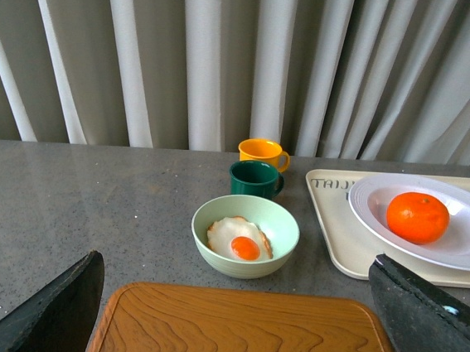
What's the distance between the gripper's fingertips and the orange located at <417, 217>?
[1] 10.9 in
[2] 7.2 in
[3] 4.8 in
[4] 16.4 in
4
